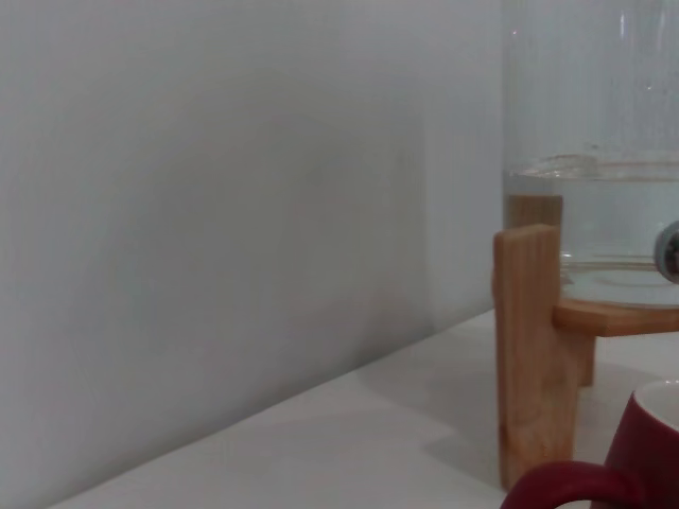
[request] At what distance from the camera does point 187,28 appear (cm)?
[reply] 37.0 cm
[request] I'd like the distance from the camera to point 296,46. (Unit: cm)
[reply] 42.2 cm
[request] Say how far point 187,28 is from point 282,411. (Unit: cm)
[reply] 25.5 cm
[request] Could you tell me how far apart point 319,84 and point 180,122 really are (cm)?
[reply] 10.7 cm
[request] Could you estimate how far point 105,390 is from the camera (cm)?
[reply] 38.3 cm
